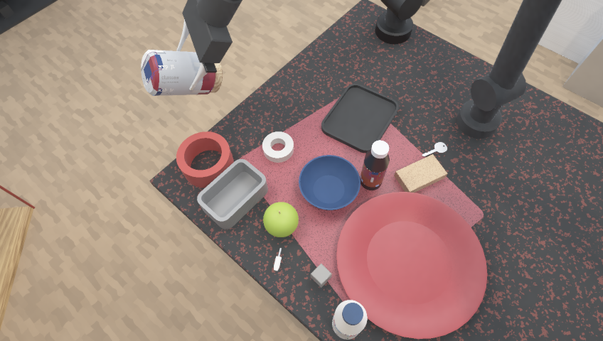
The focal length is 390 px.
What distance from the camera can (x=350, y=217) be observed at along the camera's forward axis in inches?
29.01

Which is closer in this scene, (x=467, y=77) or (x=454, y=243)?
(x=454, y=243)

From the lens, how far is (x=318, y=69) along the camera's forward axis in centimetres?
94.4

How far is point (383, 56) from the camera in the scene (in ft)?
3.145

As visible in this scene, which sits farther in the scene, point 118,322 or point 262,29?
point 262,29

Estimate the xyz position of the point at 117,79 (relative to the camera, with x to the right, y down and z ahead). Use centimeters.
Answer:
(-83.2, -41.4, 174.8)

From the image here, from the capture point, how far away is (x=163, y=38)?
1865mm

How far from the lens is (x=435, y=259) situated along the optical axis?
707mm

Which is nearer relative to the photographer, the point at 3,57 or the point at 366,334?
the point at 366,334

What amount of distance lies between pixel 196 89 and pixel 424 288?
0.562 meters

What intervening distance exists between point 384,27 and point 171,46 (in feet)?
4.029

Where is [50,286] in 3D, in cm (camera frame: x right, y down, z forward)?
(-85.2, 39.4, 130.8)

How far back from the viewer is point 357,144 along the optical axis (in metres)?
0.831

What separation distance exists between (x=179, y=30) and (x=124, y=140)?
0.653 m

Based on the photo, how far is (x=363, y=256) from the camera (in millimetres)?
711

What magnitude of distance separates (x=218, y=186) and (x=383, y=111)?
0.401 m

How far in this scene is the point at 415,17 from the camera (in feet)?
6.215
